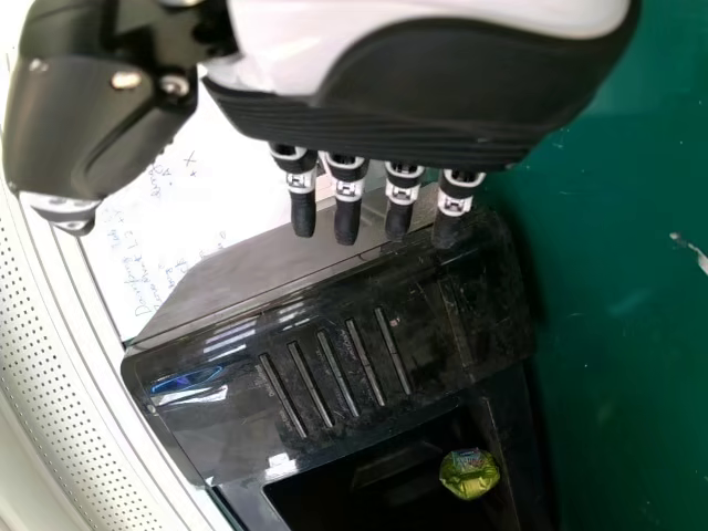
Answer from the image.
Checking: how far is the surface at (x=450, y=343) from the surface at (x=291, y=451)? 4.6 inches.
How far are the surface at (x=460, y=330) and the surface at (x=582, y=389) from each other? 3.8 inches.
how far away is the surface at (x=593, y=396) from the camera in this shot 8.8 inches.
depth of the surface at (x=458, y=403) 9.5 inches.
Guess how far the surface at (x=589, y=382) is from the lens. 8.9 inches.
Depth to the surface at (x=460, y=330), please. 9.4 inches.
